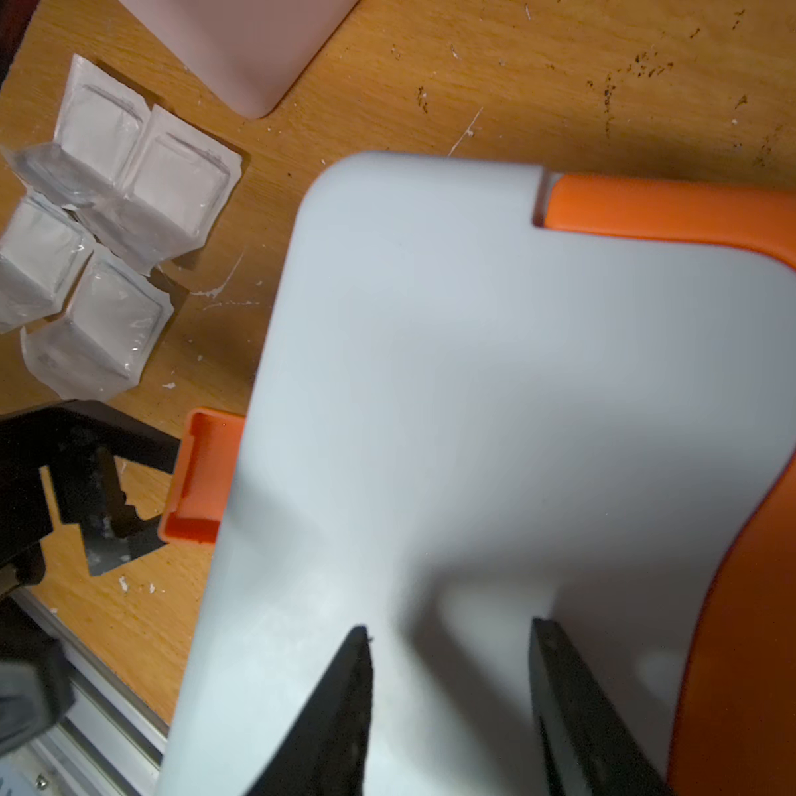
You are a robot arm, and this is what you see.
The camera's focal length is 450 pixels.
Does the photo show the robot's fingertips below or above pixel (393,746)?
above
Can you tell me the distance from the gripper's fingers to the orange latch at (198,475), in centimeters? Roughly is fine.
11 centimeters
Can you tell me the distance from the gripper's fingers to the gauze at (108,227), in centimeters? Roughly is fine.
38 centimeters
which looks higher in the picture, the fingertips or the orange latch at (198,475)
the orange latch at (198,475)
